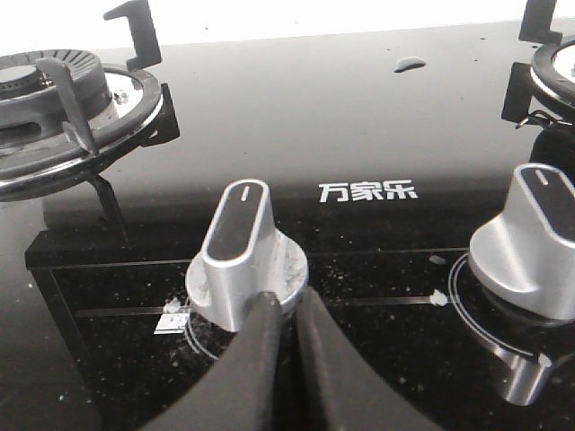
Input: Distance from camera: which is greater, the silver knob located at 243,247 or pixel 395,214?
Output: pixel 395,214
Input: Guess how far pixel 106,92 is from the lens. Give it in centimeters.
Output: 31.8
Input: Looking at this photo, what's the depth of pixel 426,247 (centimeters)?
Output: 18.6
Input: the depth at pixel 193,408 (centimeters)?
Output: 6.1
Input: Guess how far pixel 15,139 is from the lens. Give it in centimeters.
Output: 26.5
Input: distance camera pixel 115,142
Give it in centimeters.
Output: 27.9
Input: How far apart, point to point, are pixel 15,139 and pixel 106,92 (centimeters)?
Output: 7.4
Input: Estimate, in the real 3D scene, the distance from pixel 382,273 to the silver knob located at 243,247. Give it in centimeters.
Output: 6.5
